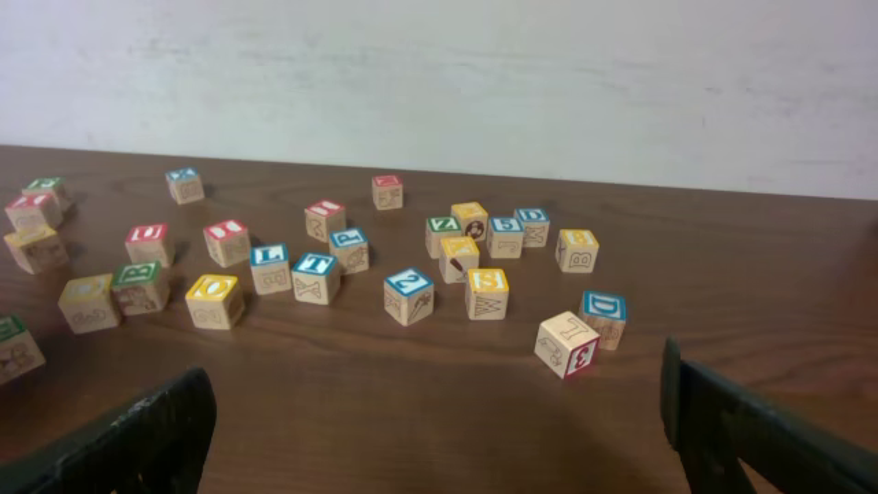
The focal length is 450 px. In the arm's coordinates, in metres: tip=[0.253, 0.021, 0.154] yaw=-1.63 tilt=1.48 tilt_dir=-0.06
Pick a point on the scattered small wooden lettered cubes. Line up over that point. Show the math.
Scattered small wooden lettered cubes: pixel (486, 291)
Where the gripper would land: below the picture
Offset right in the picture ~ 0.041 m
Offset up in the picture ~ 0.219 m
Picture right, in the arm's axes = (cos(yaw), sin(yaw)) = (cos(-1.63), sin(-1.63)) = (-0.059, -0.998)
Picture up, in the arm's axes = (-sin(yaw), cos(yaw)) = (0.998, -0.059)
Move = offset right * picture right + offset up * picture up = 0.041 * (-0.059, -0.998) + 0.219 * (0.998, -0.059) = (0.216, -0.054) m
New position = tip + move = (0.253, 0.021) + (0.216, -0.054) = (0.469, -0.033) m
Distance to move = sqrt(0.216**2 + (-0.054)**2) = 0.223 m
Lined up already (within 0.02 m)? 0.223 >= 0.02, so no
